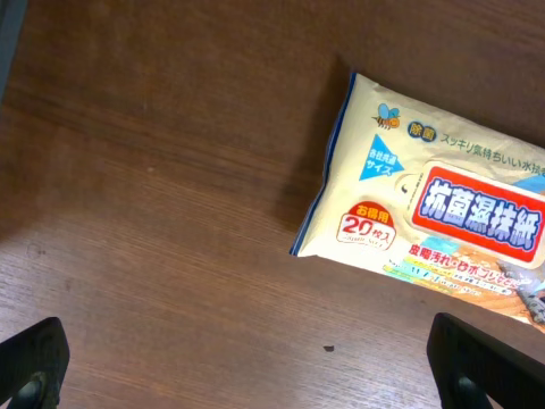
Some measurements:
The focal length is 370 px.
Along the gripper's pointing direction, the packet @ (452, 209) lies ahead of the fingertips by 6.2 inches.
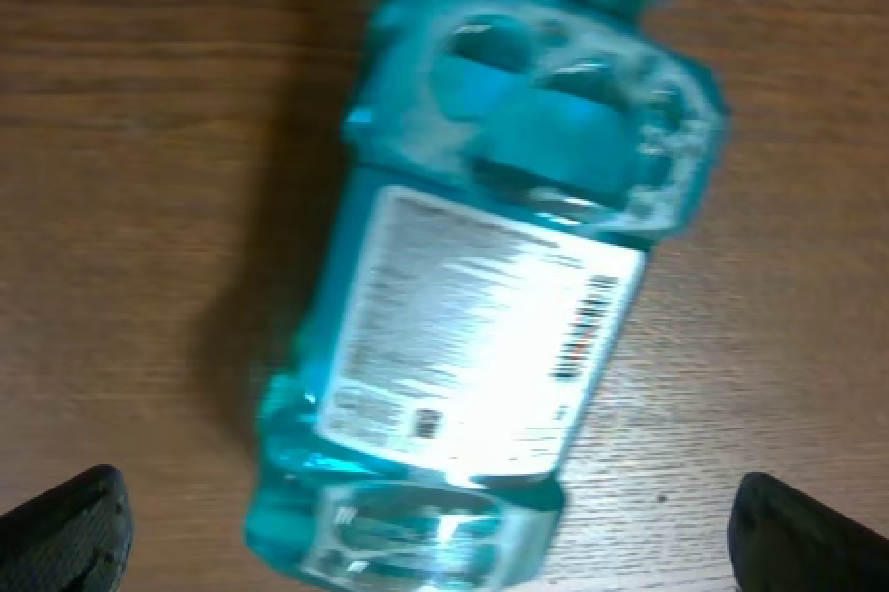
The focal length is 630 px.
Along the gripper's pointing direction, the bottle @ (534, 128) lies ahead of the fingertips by 1.8 inches.
